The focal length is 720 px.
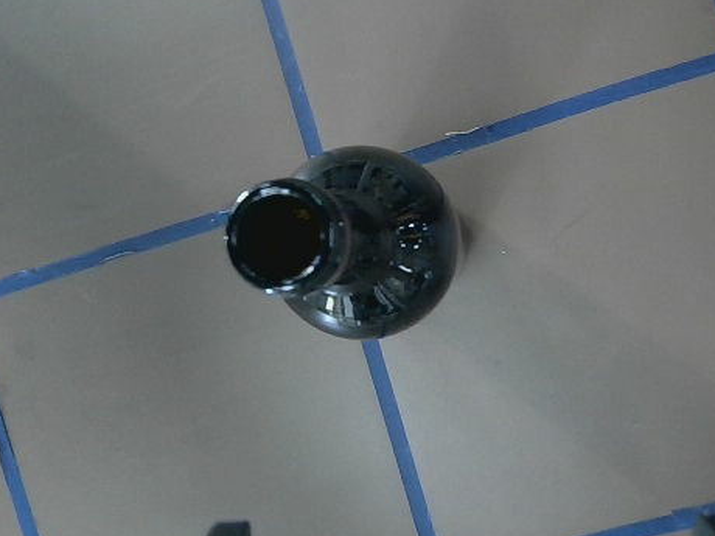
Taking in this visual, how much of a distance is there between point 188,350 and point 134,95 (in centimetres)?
15.6

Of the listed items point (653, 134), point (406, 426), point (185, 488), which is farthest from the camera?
point (185, 488)

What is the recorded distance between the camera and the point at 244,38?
42.8 centimetres

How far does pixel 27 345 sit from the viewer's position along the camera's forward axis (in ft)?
1.520

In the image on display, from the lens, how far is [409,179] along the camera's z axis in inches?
10.49

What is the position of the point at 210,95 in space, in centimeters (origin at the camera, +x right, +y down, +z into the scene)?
(-8.6, -10.2, 43.3)

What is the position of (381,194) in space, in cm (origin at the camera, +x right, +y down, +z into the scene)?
(0.9, -2.6, 25.7)

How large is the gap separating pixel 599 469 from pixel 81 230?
33.8 cm

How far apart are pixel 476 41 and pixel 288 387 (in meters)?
0.229

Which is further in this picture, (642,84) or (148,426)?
(148,426)

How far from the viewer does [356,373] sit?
1.388 feet

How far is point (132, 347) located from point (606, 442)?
286 millimetres

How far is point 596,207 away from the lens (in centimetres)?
39.2

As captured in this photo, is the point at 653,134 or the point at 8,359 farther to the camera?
the point at 8,359

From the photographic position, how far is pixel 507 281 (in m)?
0.403

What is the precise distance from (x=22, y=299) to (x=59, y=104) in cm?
12.2

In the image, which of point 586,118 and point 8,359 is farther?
point 8,359

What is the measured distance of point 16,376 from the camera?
0.466 m

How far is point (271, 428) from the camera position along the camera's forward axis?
1.427 ft

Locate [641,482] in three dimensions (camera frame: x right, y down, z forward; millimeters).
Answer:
(159, 121, 393)

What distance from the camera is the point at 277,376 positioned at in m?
0.433

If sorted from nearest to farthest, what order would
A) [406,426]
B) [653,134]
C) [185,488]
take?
1. [653,134]
2. [406,426]
3. [185,488]

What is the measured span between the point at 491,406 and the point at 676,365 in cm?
10.6
